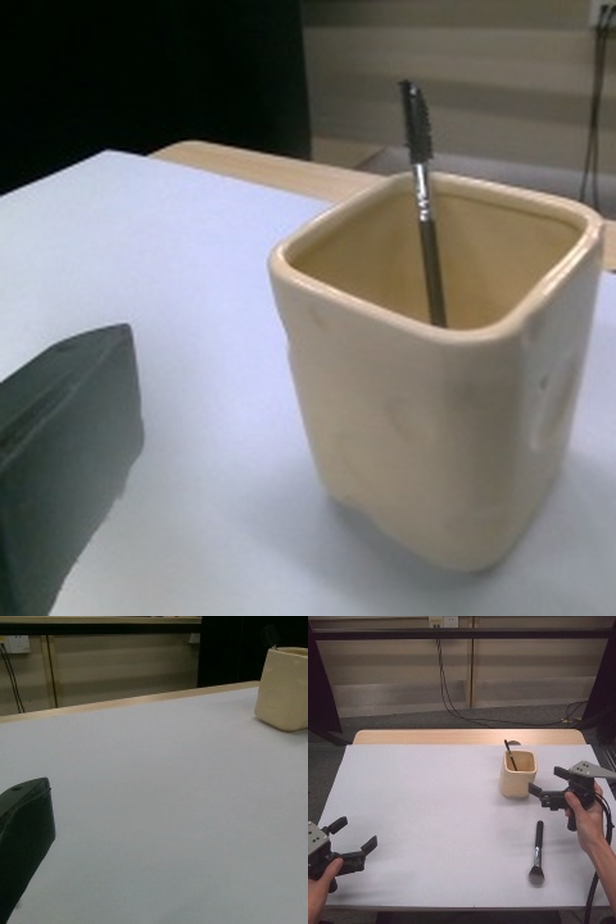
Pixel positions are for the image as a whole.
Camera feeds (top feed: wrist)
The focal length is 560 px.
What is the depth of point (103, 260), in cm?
40.6
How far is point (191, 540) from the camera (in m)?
0.215
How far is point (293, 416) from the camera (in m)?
0.261
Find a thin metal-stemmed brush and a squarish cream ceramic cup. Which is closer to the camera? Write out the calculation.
Thin metal-stemmed brush: pixel (427, 204), depth ≈ 19.9 cm
Squarish cream ceramic cup: pixel (440, 424), depth ≈ 14.4 cm
Comparison: 14.4 < 19.9
Answer: squarish cream ceramic cup
